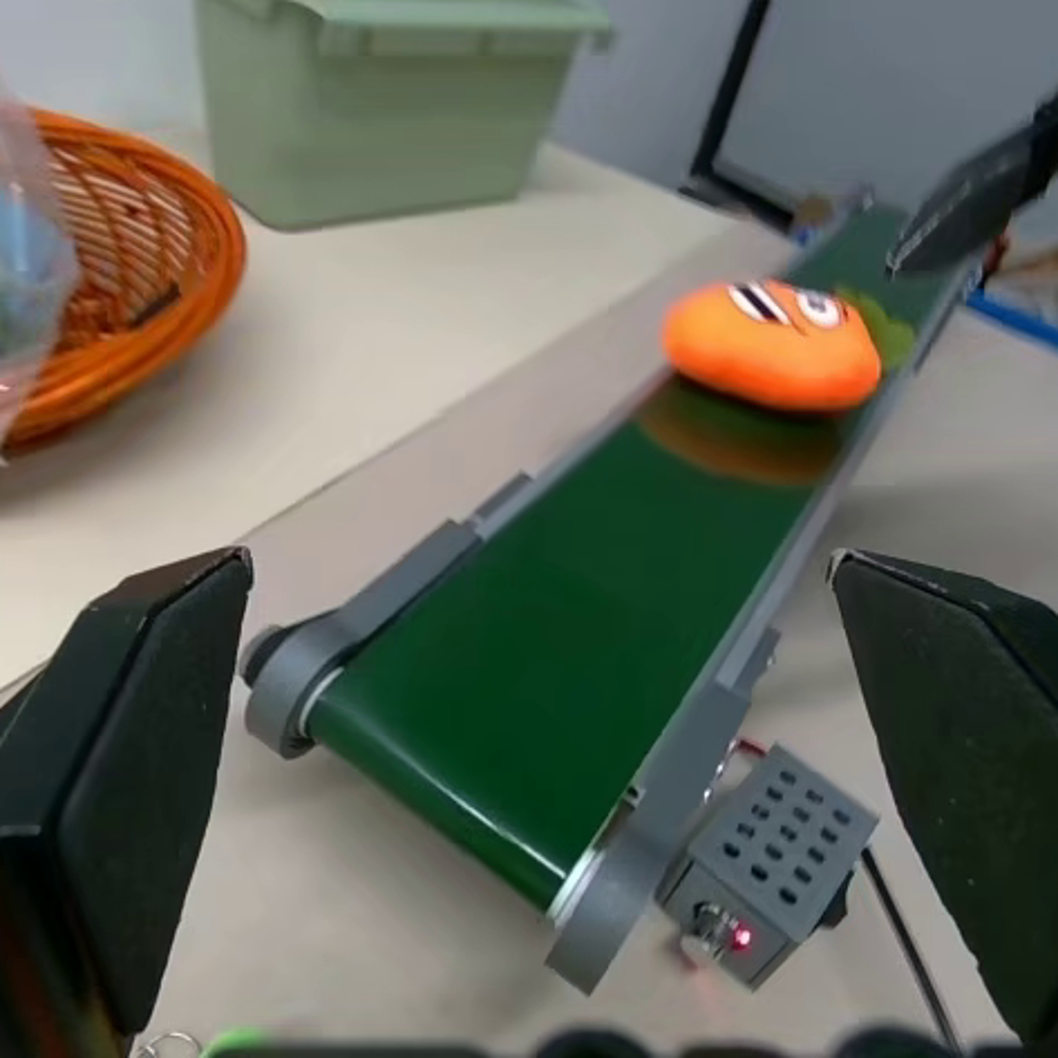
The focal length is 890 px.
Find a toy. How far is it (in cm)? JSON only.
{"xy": [772, 343], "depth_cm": 36.0}
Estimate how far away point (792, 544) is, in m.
0.31
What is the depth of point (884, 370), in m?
0.42
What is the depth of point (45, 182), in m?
0.34
